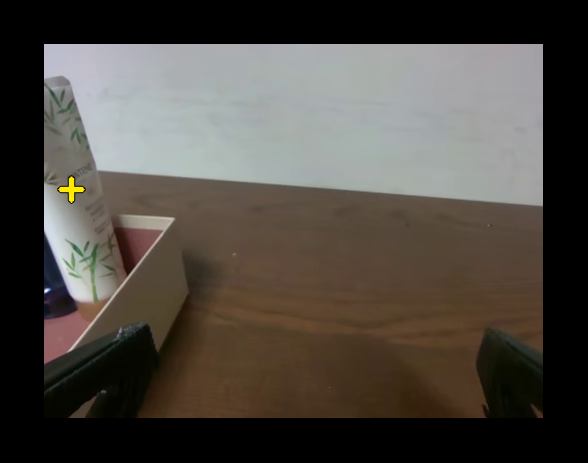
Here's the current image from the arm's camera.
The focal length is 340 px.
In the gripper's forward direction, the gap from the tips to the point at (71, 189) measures 17.6 cm.
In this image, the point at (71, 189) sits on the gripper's left.
